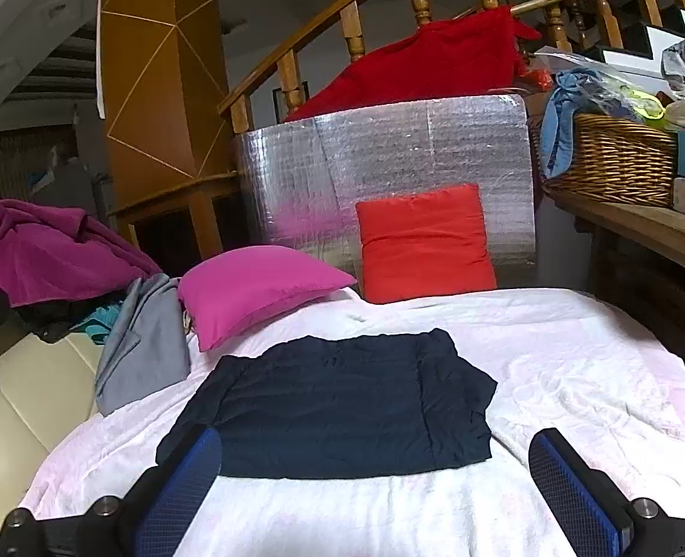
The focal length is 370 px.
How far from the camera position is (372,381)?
1.831ft

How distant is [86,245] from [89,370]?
1.079 ft

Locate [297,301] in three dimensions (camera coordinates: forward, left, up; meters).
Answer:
(0.859, 0.105, -0.052)

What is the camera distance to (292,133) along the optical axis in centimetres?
119.0

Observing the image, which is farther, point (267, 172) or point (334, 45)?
point (334, 45)

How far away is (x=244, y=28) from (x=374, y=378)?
435.4 cm

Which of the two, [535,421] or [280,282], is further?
[280,282]

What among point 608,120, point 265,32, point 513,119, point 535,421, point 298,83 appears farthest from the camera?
point 265,32

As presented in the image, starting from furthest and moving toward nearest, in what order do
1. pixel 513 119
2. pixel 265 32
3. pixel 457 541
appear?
pixel 265 32
pixel 513 119
pixel 457 541

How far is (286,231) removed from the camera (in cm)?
132.3

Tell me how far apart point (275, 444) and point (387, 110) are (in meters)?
1.029

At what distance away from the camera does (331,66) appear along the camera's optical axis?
12.414 feet

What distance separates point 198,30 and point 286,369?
49.31 inches

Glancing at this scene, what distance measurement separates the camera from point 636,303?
2.889 feet

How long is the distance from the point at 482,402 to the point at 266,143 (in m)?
1.085

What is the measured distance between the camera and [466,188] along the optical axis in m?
1.127

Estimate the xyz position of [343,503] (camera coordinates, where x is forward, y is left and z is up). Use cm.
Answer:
(39.3, 0.3, -27.1)

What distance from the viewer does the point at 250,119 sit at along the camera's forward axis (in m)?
1.279

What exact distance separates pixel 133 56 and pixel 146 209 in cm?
57.3

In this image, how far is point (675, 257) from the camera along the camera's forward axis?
0.453 m

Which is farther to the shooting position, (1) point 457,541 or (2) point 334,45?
(2) point 334,45

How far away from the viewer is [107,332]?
0.814 m

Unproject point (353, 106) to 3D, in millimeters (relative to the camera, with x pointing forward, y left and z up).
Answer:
(1136, -29, 570)
